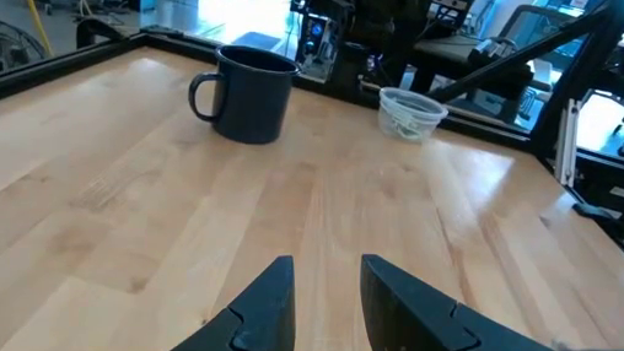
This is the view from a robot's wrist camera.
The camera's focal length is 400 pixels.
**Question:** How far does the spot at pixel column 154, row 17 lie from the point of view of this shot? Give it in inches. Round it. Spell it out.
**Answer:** One hundred fifty-six inches.

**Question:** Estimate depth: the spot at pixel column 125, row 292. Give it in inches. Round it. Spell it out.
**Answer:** Ten inches.

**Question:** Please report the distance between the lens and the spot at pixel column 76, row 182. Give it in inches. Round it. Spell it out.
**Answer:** Thirteen inches.

